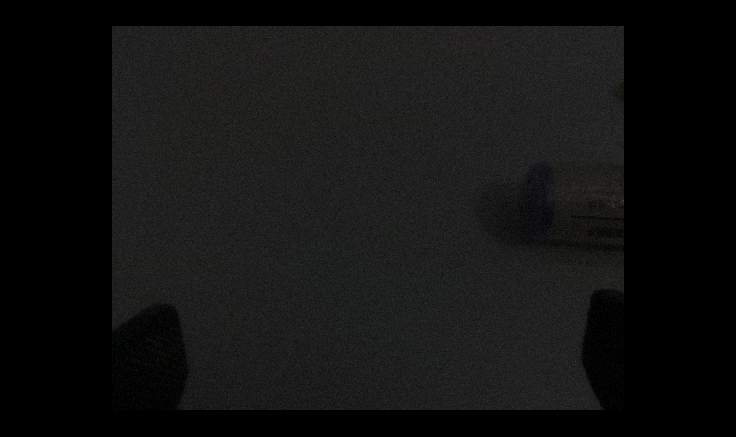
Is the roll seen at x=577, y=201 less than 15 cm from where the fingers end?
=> No.
